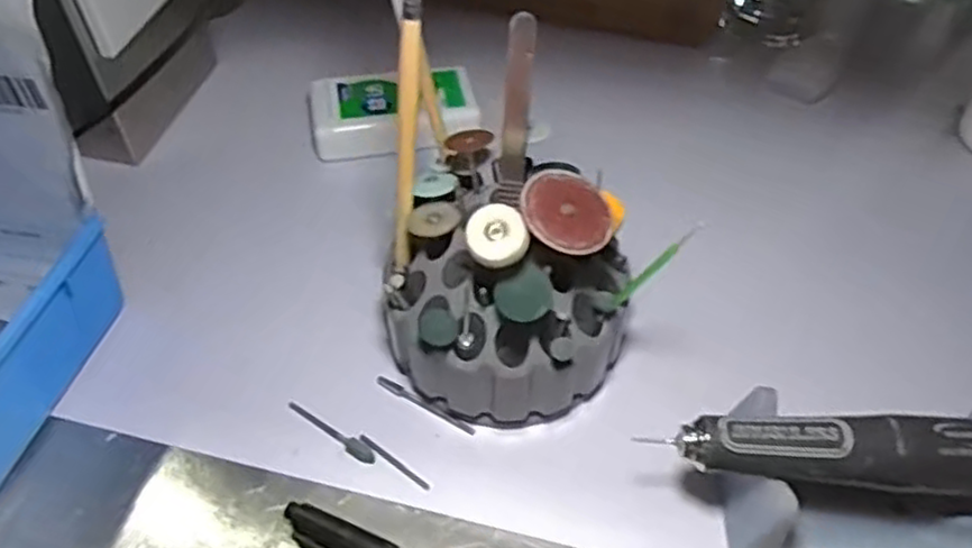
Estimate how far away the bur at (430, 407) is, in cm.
33.8
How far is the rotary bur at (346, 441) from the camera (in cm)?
32.6
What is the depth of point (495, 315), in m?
0.277
